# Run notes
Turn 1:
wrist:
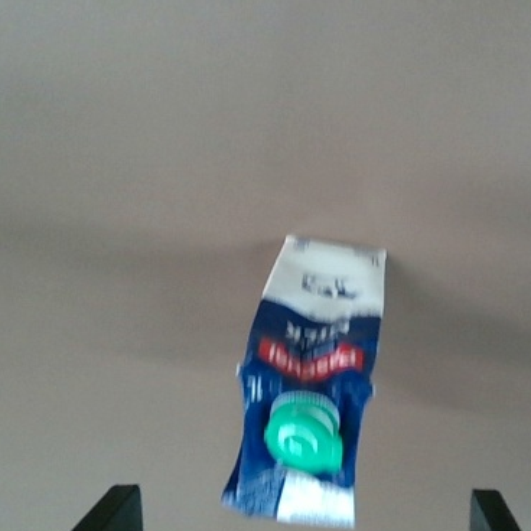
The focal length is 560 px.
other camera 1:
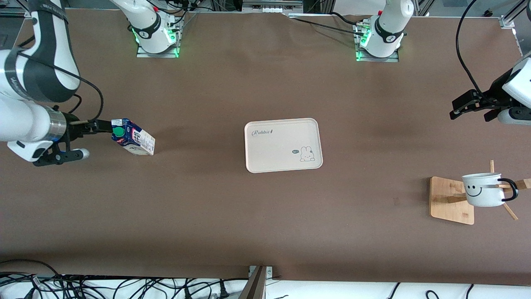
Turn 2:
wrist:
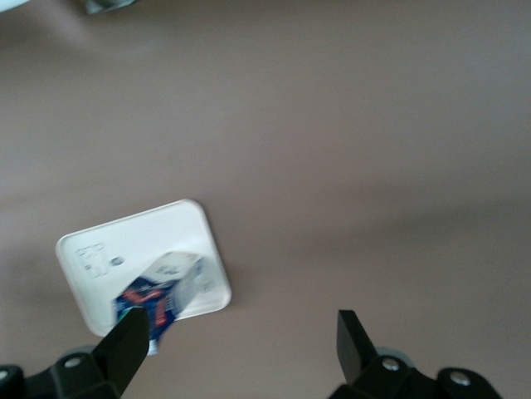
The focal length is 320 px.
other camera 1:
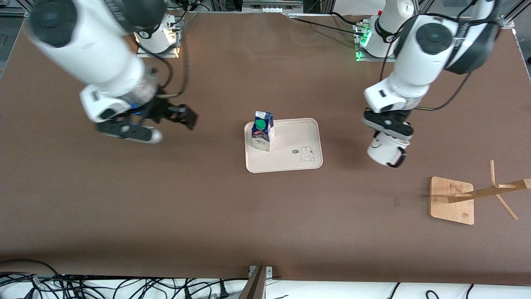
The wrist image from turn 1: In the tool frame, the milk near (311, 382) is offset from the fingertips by 0 inches to the left, 0 inches up and 4 inches forward.
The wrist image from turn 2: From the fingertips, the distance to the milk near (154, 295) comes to 13 inches.
